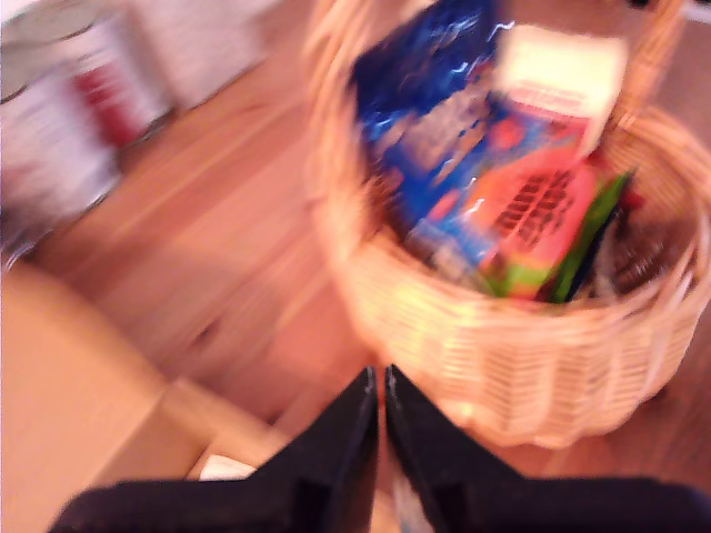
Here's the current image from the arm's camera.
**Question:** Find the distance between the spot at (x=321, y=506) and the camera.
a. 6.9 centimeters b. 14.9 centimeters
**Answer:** a

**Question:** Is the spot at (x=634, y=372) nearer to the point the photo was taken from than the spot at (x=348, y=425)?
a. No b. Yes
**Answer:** a

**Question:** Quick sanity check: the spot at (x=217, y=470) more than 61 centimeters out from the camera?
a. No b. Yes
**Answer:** a

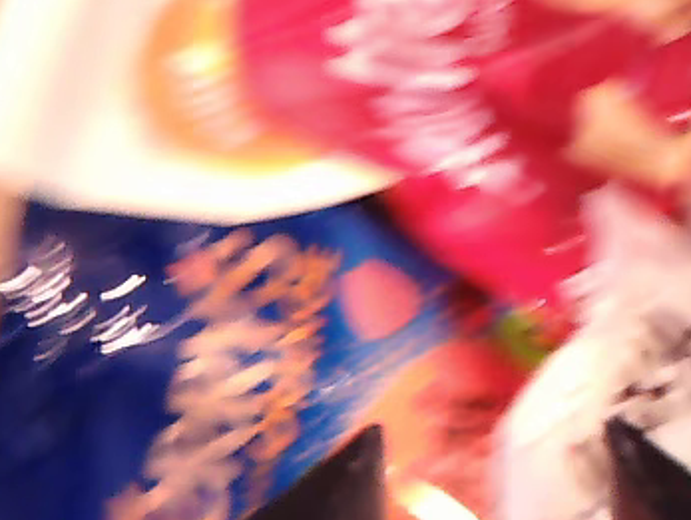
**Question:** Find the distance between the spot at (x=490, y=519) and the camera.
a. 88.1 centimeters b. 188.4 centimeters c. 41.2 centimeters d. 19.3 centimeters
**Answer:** d

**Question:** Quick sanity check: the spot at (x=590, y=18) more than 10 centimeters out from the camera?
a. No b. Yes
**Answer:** b

